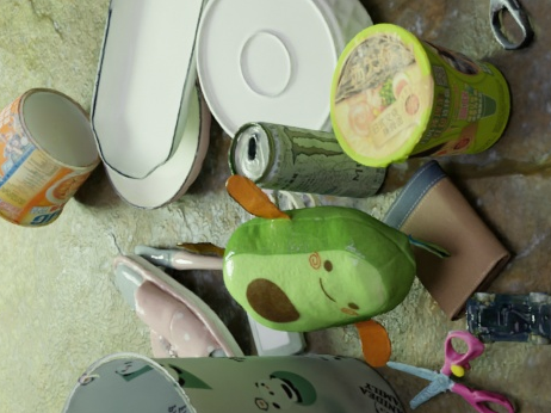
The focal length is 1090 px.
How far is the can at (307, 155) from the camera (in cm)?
97.9
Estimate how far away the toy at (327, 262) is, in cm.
95.5
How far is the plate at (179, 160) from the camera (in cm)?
123.2
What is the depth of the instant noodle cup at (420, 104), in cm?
89.6
